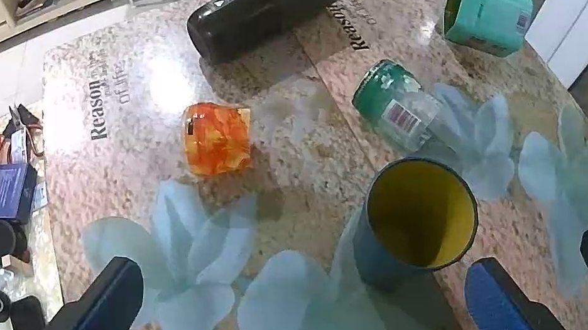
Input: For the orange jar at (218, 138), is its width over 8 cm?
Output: Nope.
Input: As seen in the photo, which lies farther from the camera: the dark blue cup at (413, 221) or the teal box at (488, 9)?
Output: The teal box.
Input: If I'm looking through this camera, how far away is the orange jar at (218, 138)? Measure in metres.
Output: Approximately 0.313 m.
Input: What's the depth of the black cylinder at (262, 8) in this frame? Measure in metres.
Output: Approximately 0.394 m.
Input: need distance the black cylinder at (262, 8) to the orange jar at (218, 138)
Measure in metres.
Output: Approximately 0.166 m.
